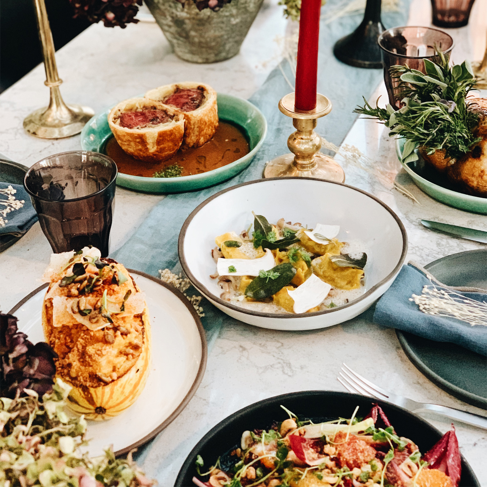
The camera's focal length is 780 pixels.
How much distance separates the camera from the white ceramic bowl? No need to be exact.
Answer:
0.91 meters.
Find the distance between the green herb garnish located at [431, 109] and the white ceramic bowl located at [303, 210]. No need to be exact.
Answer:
0.18 meters.
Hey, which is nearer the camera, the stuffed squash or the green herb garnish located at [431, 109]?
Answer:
The stuffed squash.
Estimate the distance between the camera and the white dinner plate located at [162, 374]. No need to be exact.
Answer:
0.74 meters.
